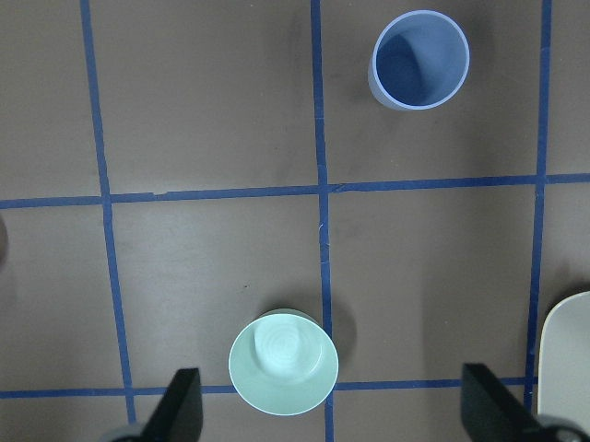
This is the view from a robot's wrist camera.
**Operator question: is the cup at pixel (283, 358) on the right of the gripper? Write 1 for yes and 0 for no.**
0

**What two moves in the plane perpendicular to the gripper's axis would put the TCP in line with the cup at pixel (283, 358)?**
3.1 cm to the left; 14.0 cm down

